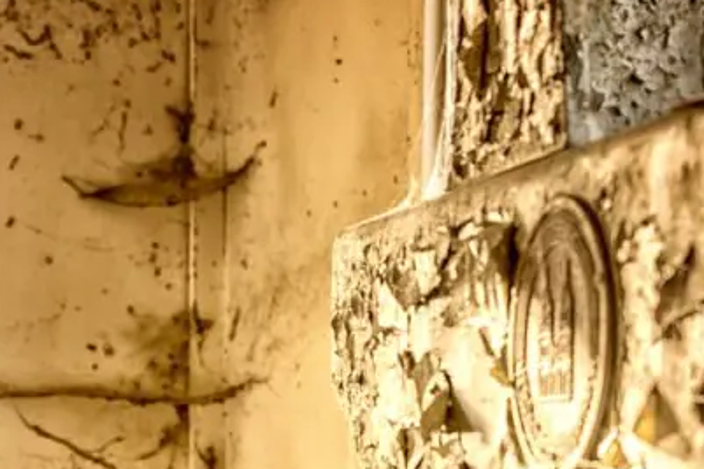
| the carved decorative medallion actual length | 13cm. |
